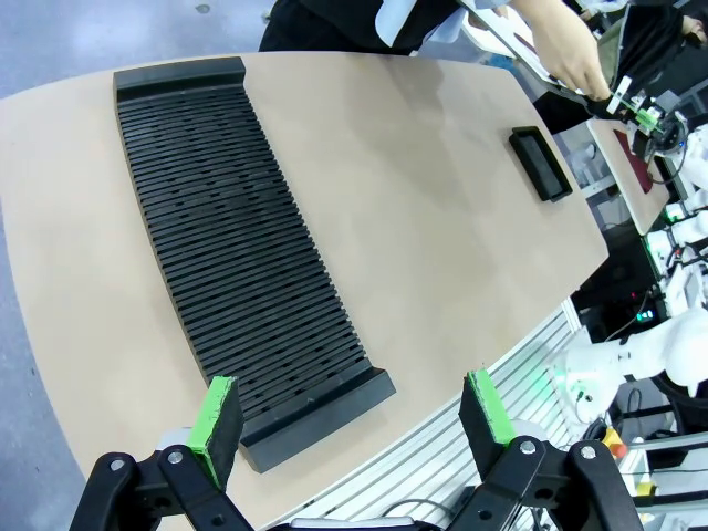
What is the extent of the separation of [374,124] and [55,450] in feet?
4.09

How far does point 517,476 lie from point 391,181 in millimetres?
546

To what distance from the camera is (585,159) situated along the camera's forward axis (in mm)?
1931

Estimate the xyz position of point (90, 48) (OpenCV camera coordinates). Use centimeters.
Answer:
(-110.7, -94.0, 123.6)

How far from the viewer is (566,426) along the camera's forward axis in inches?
34.00

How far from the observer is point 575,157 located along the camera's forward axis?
6.539 feet

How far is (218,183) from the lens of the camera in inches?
16.83

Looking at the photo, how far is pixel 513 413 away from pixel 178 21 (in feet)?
6.58

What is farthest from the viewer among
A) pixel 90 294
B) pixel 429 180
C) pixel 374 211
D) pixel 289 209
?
pixel 429 180

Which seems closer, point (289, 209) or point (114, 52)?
point (289, 209)

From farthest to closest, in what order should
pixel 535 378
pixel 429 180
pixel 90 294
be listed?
pixel 535 378
pixel 429 180
pixel 90 294

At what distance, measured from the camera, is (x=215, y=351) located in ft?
1.22

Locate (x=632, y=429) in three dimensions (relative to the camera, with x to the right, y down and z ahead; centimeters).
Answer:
(204.0, 115.8, 227.2)

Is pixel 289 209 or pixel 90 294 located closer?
pixel 90 294

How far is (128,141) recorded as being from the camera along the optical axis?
0.39 m

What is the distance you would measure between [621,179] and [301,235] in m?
1.76

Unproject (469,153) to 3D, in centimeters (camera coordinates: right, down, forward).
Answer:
(22.3, -22.8, 72.9)

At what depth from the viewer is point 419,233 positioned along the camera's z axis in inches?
23.24

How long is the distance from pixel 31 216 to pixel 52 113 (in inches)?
5.50

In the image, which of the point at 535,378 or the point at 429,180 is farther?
the point at 535,378

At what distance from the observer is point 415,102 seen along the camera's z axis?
695 mm

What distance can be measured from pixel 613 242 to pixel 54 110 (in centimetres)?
213.7

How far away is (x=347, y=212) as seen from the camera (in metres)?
0.53
